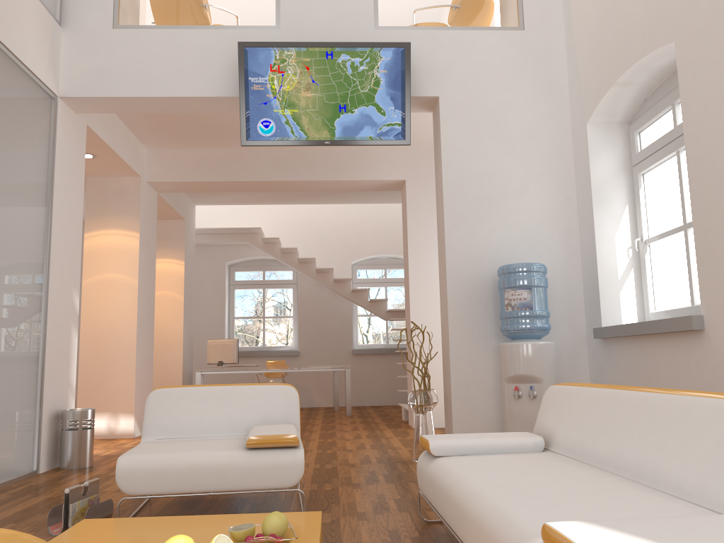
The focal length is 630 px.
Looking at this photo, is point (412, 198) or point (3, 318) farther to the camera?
point (412, 198)

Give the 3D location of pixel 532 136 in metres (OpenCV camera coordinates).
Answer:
(1.44, -1.14, 5.29)

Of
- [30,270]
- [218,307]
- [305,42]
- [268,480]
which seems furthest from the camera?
[218,307]

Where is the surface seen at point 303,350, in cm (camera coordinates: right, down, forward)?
(-105, 142, 1128)

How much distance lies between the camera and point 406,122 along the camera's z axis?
16.9 feet

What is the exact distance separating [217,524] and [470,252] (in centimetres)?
322

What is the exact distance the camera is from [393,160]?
7.76 m

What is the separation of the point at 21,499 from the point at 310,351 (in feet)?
24.8

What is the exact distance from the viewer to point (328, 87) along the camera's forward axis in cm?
508

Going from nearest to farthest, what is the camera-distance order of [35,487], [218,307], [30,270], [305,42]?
[35,487] → [30,270] → [305,42] → [218,307]

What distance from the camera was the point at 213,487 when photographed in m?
3.07

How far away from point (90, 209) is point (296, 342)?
16.9ft

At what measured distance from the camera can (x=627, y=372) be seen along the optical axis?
437 cm

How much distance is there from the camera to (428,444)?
282 centimetres

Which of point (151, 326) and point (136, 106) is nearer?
point (136, 106)

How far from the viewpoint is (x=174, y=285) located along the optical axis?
943 centimetres

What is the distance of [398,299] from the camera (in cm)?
1360

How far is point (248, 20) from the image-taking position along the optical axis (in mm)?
5349

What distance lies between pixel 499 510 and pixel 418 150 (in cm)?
637

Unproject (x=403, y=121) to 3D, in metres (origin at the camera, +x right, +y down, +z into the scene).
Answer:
(0.34, -1.23, 5.14)

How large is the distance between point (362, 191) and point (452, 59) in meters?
4.47

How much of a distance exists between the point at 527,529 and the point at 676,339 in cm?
261

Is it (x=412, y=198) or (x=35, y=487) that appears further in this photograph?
(x=412, y=198)
